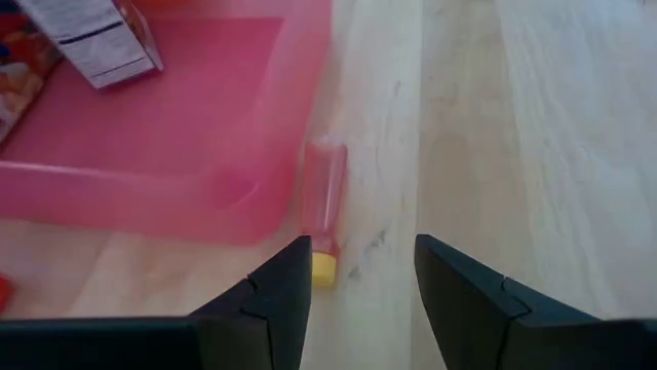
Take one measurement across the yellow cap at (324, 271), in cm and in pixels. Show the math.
Real span ≈ 1.4 cm
Edges: (324, 253), (324, 288)
Apparent span = 288 - 253 = 35 px
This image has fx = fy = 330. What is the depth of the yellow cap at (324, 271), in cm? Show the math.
Distance from the camera = focal length × real span / apparent span = 330 × 1.4 / 35 = 13.2 cm
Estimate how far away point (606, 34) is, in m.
0.196
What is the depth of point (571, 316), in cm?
5.8
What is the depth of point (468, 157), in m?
0.161
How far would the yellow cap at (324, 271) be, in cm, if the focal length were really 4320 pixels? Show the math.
Distance from the camera = focal length × real span / apparent span = 4320 × 1.4 / 35 = 172.8 cm
